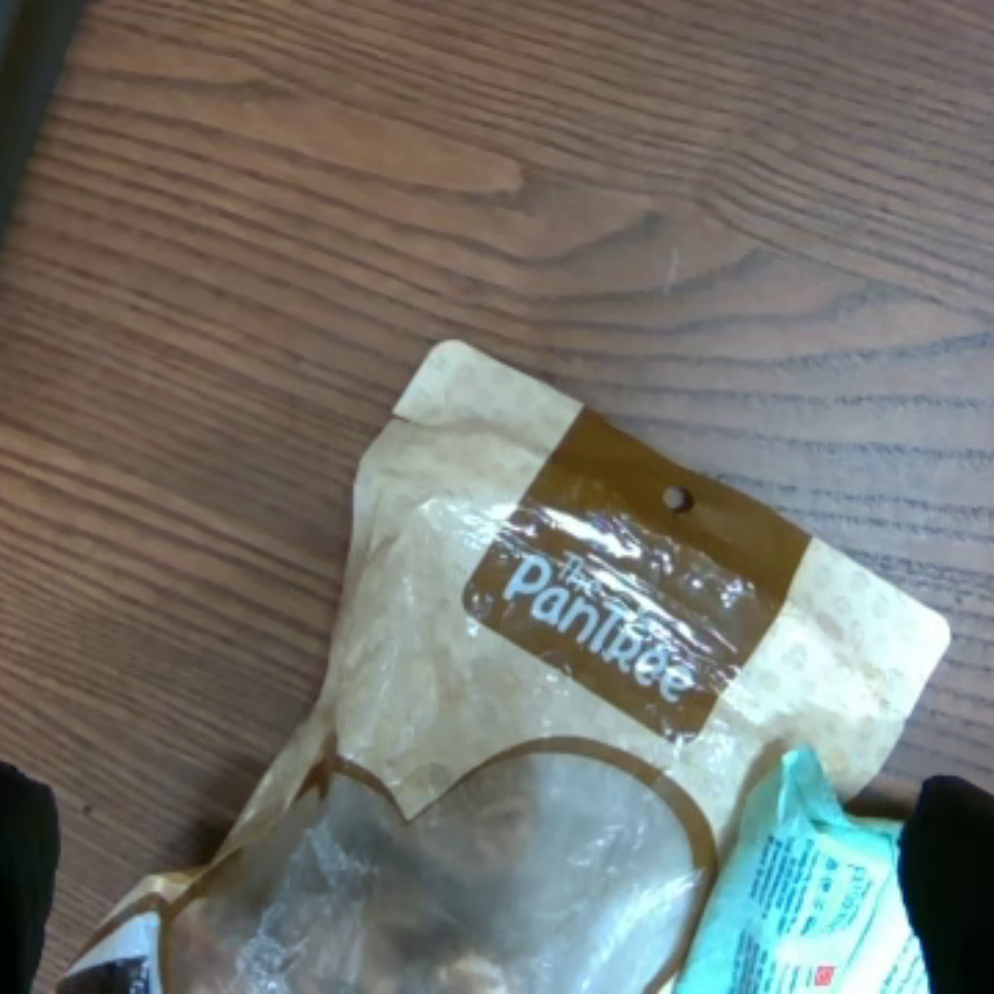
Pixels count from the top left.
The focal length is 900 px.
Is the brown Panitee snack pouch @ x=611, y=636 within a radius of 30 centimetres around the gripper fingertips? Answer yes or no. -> yes
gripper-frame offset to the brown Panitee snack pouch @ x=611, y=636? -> 3.6 centimetres to the right, 5.7 centimetres down, 11.6 centimetres forward
